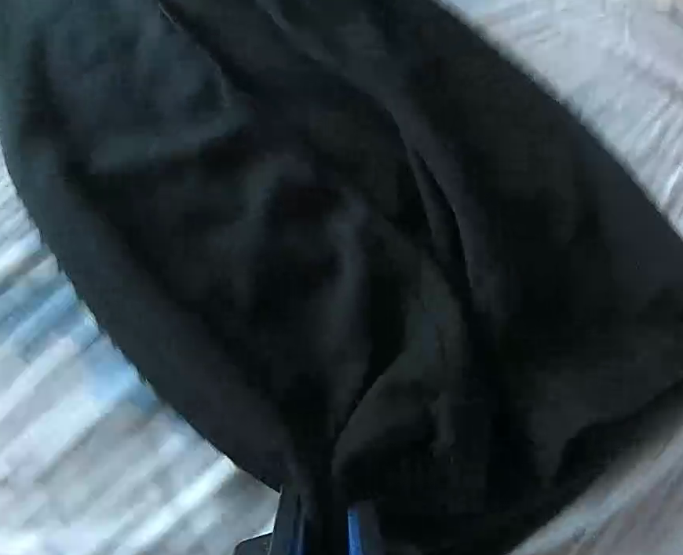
the surface at [466, 364] camera depth: 6 inches
camera distance the surface at [269, 125] minus the surface at [11, 366]: 2 inches
the surface at [154, 25] → the surface at [436, 404] length: 9 inches
farther item, the surface at [662, 325] vs the surface at [310, 78]: The surface at [310, 78]
the surface at [436, 404] depth estimate: 5 inches
camera depth of the surface at [154, 25]: 8 inches
the surface at [269, 125] → the surface at [466, 364] length: 5 inches
